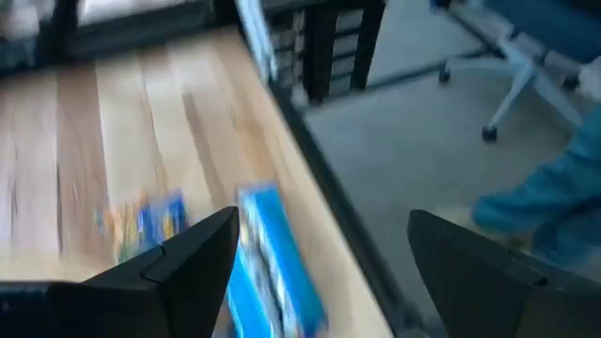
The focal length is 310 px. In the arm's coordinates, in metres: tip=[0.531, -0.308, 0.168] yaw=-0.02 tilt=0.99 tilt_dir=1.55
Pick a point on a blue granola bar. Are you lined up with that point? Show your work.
Blue granola bar: pixel (272, 263)
Where the gripper would land, going straight down: (316, 309)
Error right in the image ≈ -0.033 m
Error up in the image ≈ 0.032 m
Image right, in the arm's axes = (cos(yaw), sin(yaw)) = (cos(-0.02), sin(-0.02)) = (1.000, -0.020)
Image up, in the arm's axes = (-sin(yaw), cos(yaw)) = (0.020, 1.000)
Move = error right × image right + error up × image up = -0.033 × (1.000, -0.020) + 0.032 × (0.020, 1.000) = (-0.032, 0.033) m
New position = tip + move = (0.531, -0.308) + (-0.032, 0.033) = (0.499, -0.275) m
Length of the move = √((-0.032)² + 0.033²) = 0.046 m
Lined up (within 0.02 m)? 0.046 ≥ 0.02, so no
